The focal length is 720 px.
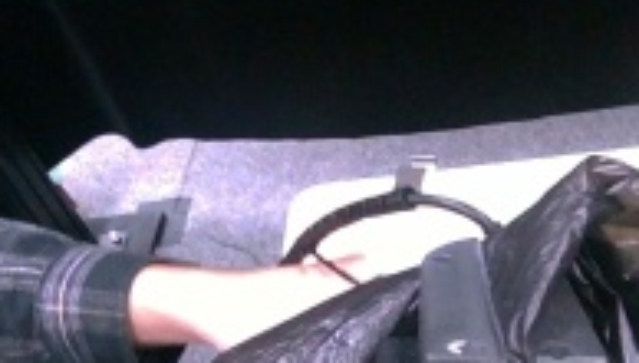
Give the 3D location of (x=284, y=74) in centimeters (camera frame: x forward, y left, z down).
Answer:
(128.5, 5.4, -18.3)

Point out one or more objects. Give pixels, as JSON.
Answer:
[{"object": "bag", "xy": [611, 245]}]

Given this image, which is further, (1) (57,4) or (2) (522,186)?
(1) (57,4)

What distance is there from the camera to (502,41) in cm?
115.4

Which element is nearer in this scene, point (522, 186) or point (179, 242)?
point (522, 186)

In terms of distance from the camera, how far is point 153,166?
1.80m

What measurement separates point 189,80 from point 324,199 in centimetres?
85.8

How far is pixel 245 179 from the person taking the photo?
169.1 centimetres

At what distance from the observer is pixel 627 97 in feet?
3.86

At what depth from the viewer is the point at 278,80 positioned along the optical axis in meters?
1.30

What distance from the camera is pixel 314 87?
1.29 metres

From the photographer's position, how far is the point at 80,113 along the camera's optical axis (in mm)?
1439

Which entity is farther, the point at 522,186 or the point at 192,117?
the point at 192,117

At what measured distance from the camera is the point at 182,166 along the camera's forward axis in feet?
5.83

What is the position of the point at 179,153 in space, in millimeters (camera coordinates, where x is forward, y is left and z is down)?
(1817, 332, -64)

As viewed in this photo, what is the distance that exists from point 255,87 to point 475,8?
418 millimetres

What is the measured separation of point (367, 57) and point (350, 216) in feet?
2.52
